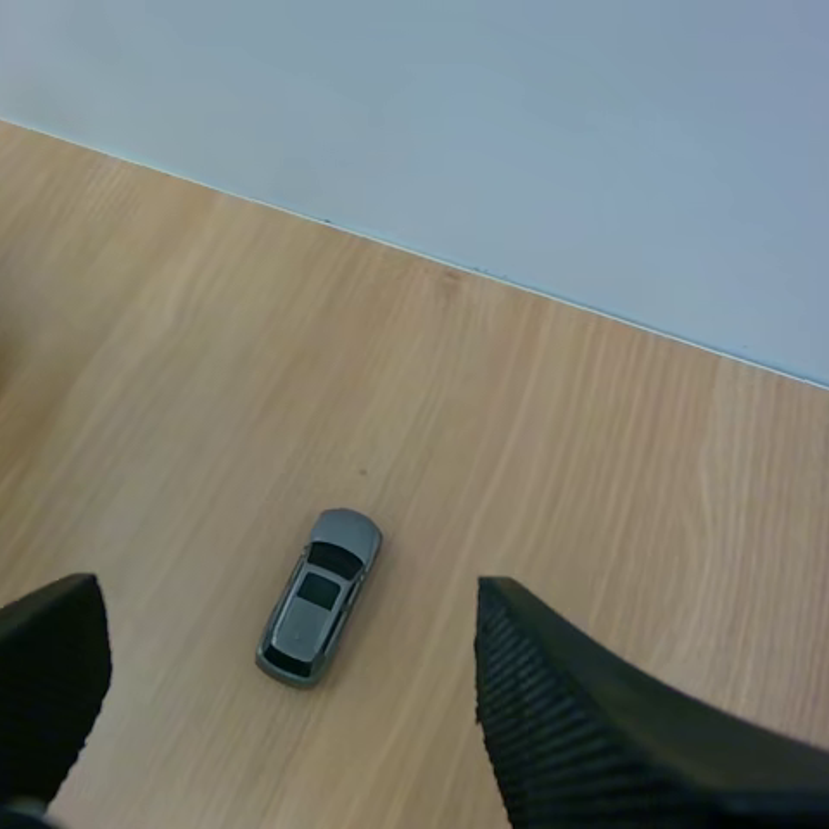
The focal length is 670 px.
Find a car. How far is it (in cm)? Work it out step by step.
Location: (311, 613)
Endpoints: (280, 680), (360, 513)
Apparent span = √((360 − 280)² + (680 − 513)²) = 185 px
Physical span ≈ 6.6 cm
Distance = focal length × physical span / apparent span = 670 × 6.6 / 185 = 23.9 cm
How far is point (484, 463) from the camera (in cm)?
28.5
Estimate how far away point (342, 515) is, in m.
0.259
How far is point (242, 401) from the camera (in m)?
0.300
